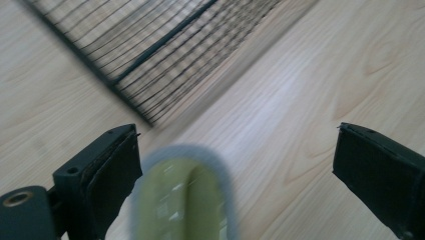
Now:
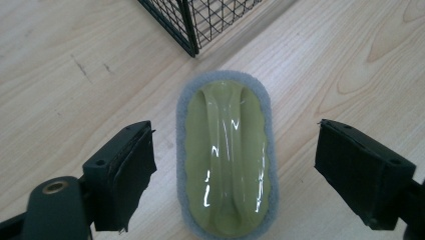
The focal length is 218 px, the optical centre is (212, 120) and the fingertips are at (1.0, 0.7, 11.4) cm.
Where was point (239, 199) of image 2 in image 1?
out of view
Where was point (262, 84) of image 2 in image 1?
[221, 155]
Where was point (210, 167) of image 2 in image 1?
out of view
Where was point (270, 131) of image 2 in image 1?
[233, 209]
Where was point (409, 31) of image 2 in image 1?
[374, 83]
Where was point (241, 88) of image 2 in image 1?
[191, 168]
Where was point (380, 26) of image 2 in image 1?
[343, 80]
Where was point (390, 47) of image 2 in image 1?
[357, 101]
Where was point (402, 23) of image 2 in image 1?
[364, 76]
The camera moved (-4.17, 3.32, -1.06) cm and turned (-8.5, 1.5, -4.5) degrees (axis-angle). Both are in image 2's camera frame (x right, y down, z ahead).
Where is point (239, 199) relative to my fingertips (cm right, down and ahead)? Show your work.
Match in image 1: out of view, so can't triangulate
Depth by eye: about 14.5 cm
Right of the camera = (x - centre x) * depth / focal length = (239 - 212) * 14.5 / 218 = 1.8 cm
Down from the camera = (y - centre y) * depth / focal length = (199 - 120) * 14.5 / 218 = 5.3 cm
Offset = (right, down, depth) - fingertips = (1.8, 5.3, 14.5) - (1.0, 0.7, 11.4) = (0.8, 4.6, 3.1) cm
Between the fingers? no
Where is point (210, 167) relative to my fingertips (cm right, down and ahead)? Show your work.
Match in image 1: out of view, so can't triangulate
Depth by eye: about 15.0 cm
Right of the camera = (x - centre x) * depth / focal length = (210 - 212) * 15.0 / 218 = -0.1 cm
Down from the camera = (y - centre y) * depth / focal length = (167 - 120) * 15.0 / 218 = 3.2 cm
Offset = (right, down, depth) - fingertips = (-0.1, 3.2, 15.0) - (1.0, 0.7, 11.4) = (-1.1, 2.5, 3.6) cm
Between the fingers? no
